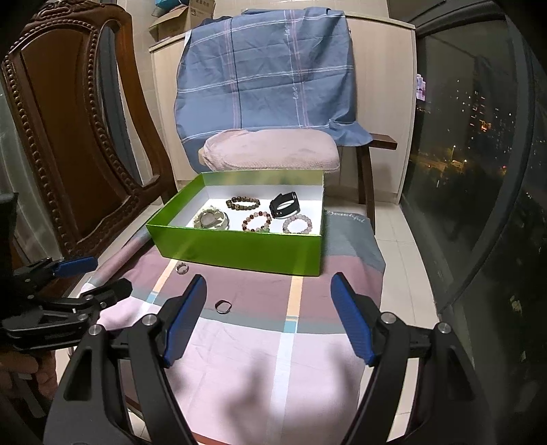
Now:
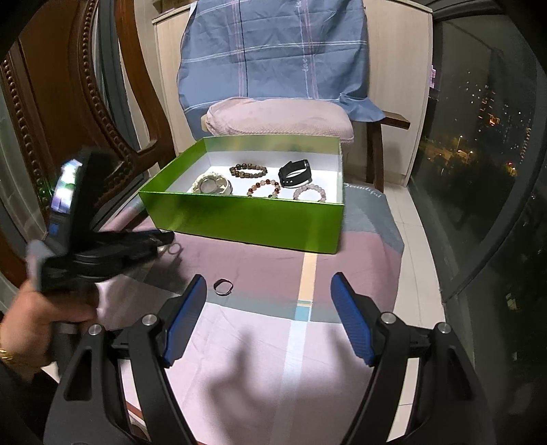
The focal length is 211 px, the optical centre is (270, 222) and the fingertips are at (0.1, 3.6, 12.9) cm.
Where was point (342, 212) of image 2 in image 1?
[322, 241]
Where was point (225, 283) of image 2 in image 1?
[225, 303]
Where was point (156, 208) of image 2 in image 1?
[162, 239]
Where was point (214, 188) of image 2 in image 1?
[213, 220]
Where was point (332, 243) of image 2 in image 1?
[316, 267]
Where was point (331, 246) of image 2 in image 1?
[315, 270]
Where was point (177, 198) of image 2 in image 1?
[181, 231]
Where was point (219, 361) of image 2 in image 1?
[222, 368]
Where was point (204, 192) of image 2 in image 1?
[204, 224]
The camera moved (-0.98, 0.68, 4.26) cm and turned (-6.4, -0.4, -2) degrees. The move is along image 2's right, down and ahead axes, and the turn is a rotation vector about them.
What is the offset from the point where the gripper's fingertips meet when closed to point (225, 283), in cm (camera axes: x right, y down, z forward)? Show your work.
In image 1: (225, 303)
Lens distortion: small
Corrected for the turn = (225, 303) rotated by (6.4, 0.4, 2) degrees = (226, 275)
Parallax in y = 275 - 283 = -8 px, too small to triangulate
Estimated depth ≈ 22.6 cm
Right of the camera ≈ -5.0 cm
Down from the camera ≈ 6.8 cm
From the fingertips = (right, down, depth) - fingertips = (-5.0, 6.8, 22.6) - (0.1, 3.6, 12.9) = (-5.1, 3.2, 9.7) cm
Between the fingers? no
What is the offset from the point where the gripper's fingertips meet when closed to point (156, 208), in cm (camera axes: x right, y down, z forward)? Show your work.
In image 1: (162, 239)
Lens distortion: too large to triangulate
Estimated depth ≈ 26.9 cm
Right of the camera ≈ -16.3 cm
Down from the camera ≈ -2.1 cm
From the fingertips = (right, down, depth) - fingertips = (-16.3, -2.1, 26.9) - (0.1, 3.6, 12.9) = (-16.4, -5.7, 14.0) cm
Between the fingers? no
